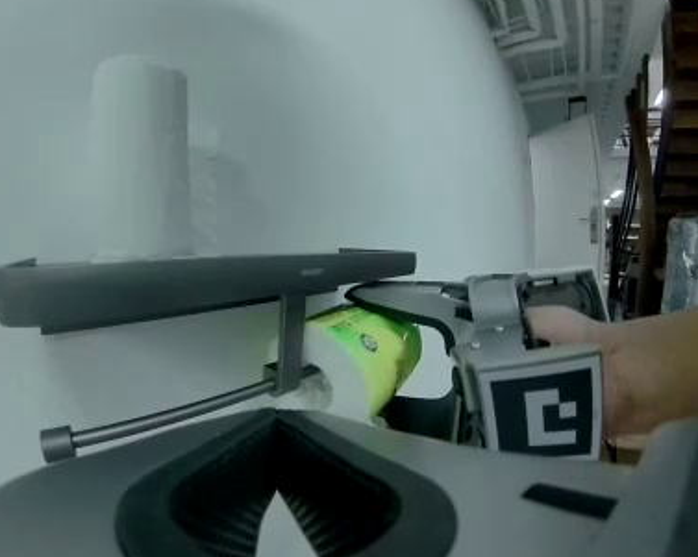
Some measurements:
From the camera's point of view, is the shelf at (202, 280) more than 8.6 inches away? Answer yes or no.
no
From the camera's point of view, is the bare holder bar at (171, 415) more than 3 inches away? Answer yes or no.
yes
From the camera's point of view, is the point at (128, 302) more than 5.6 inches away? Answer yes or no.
no
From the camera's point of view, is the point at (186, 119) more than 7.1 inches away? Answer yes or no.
no
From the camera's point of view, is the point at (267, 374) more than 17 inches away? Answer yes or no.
no
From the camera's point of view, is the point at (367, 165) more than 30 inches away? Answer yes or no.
no
